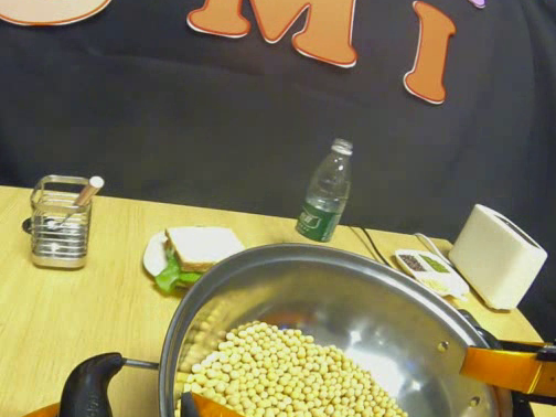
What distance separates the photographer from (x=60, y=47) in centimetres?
50.0

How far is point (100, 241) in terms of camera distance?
426 millimetres

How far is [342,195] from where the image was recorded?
502 mm

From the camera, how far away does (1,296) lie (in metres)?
0.256

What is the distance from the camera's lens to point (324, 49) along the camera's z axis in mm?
639

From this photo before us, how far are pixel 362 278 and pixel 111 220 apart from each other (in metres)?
0.400

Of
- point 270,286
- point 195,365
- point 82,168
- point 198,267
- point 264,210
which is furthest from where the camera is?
point 264,210

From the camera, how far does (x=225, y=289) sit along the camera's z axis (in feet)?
0.663

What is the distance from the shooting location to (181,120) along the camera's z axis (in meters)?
0.632

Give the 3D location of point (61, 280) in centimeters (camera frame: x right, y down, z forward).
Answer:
(-23.0, 9.1, 32.0)

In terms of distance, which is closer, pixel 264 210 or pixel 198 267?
pixel 198 267

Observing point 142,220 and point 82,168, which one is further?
point 82,168

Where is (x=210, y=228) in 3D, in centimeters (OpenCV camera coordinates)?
(-9.4, 3.2, 48.4)

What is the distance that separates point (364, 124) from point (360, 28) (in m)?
0.231

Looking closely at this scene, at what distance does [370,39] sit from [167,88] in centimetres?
44.8

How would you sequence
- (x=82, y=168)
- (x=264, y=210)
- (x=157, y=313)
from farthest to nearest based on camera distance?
(x=264, y=210) > (x=82, y=168) > (x=157, y=313)

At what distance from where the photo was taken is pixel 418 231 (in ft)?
3.017

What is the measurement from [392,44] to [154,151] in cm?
59.0

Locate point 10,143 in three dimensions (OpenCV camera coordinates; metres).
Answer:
(-0.526, -0.166, 0.554)

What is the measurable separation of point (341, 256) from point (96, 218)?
0.395 meters

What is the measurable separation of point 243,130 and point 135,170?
235 millimetres

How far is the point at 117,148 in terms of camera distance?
2.047 feet

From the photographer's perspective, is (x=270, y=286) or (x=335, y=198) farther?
(x=335, y=198)
